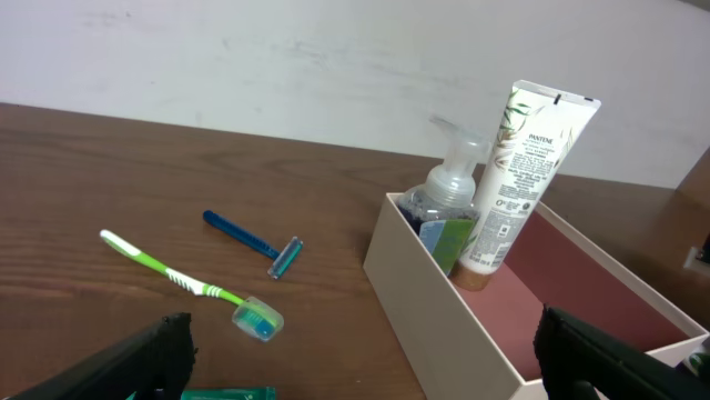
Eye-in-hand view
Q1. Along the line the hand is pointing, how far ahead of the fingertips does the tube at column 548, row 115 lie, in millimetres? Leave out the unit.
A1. 228

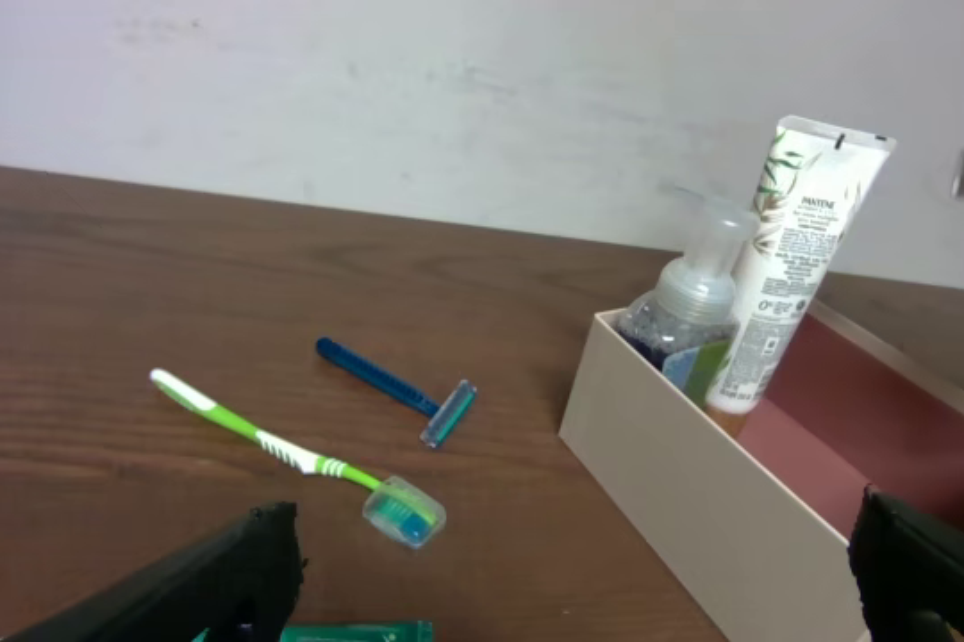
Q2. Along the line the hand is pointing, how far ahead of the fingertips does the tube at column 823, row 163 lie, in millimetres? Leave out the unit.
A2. 233

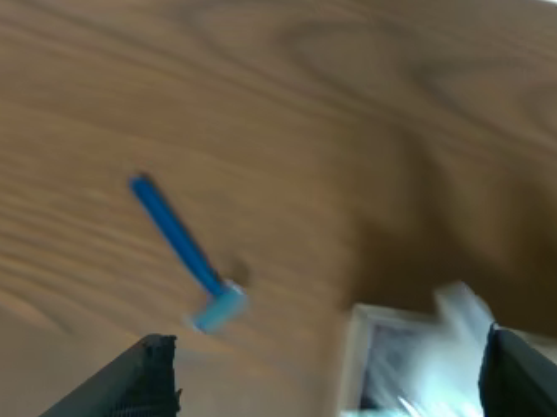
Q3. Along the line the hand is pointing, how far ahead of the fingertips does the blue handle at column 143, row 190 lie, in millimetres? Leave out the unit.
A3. 270

